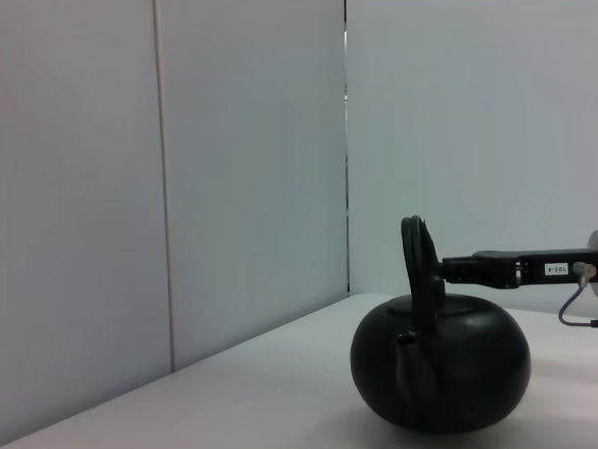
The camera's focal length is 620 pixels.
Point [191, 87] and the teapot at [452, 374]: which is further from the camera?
That would be point [191, 87].
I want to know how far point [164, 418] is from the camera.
0.538 meters from the camera.
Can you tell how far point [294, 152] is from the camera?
Roughly 0.837 meters from the viewpoint.
